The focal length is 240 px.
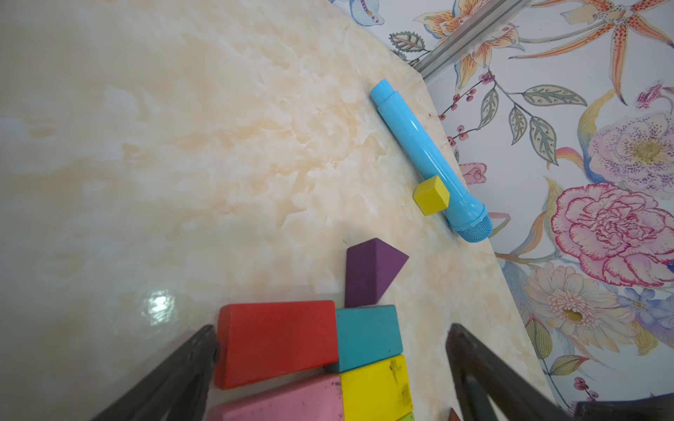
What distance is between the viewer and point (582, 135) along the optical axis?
390 mm

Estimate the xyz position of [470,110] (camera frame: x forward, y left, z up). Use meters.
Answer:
(0.508, -0.294, 0.190)

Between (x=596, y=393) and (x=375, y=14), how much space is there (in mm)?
697

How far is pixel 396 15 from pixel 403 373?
509mm

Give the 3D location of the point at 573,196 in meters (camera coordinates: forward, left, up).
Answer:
(0.399, -0.406, 0.012)

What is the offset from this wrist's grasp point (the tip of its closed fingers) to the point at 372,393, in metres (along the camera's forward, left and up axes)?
(0.040, -0.022, -0.051)

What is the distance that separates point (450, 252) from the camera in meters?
0.307

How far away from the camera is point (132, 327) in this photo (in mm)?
91

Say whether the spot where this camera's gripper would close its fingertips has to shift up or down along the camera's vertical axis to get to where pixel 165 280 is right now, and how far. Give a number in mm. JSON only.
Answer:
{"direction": "up", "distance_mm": 20}

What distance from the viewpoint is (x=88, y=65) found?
11.0cm

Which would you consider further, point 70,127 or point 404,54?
point 404,54

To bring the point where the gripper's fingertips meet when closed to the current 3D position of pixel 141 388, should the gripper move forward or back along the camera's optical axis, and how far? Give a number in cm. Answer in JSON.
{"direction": "back", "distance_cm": 3.1}

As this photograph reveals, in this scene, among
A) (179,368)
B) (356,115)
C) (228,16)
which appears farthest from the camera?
(356,115)

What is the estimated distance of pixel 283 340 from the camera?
11.1 centimetres

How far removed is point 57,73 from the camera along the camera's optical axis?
4.01 inches

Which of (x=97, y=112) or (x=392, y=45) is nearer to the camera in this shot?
(x=97, y=112)

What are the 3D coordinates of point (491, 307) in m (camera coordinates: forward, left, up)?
(0.337, -0.226, -0.137)

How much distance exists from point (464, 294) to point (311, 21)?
14.05 inches

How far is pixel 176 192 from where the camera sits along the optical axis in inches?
4.61

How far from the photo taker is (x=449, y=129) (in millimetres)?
539

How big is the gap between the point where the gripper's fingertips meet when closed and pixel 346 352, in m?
0.047

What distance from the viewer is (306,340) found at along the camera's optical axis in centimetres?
11.9

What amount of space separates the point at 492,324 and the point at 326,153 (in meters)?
0.311

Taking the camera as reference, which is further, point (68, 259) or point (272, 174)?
point (272, 174)

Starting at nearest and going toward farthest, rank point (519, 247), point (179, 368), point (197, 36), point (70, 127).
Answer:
point (179, 368), point (70, 127), point (197, 36), point (519, 247)

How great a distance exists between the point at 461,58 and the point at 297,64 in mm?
465

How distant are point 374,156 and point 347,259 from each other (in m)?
0.125
